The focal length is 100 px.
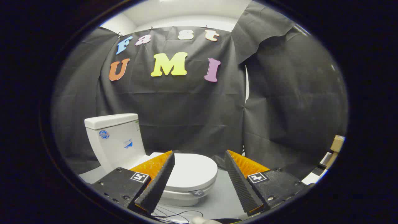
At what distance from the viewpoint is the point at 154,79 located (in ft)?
3.10

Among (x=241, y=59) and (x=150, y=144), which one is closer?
(x=241, y=59)

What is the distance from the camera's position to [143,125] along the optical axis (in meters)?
1.03

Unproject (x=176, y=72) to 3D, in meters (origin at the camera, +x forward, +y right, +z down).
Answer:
(0.963, -0.275, -0.508)

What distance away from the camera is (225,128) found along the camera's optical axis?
1.18m

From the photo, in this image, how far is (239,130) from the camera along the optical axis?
1.07 meters

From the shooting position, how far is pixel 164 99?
102.4 cm

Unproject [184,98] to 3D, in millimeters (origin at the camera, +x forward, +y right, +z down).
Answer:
(1069, -188, -179)

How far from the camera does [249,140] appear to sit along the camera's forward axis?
2.960ft

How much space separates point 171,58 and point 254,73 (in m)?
0.90

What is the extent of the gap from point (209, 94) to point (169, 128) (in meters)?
0.64

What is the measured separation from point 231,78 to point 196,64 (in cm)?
43.5

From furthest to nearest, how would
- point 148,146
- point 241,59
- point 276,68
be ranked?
point 148,146 → point 241,59 → point 276,68

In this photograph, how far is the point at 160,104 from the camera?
3.363 ft

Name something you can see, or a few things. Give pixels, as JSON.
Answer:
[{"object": "white lid", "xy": [192, 171]}, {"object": "cardboard box", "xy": [337, 143]}]

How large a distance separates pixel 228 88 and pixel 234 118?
38.8cm

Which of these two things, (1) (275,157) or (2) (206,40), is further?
(2) (206,40)

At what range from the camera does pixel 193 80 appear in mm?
1025
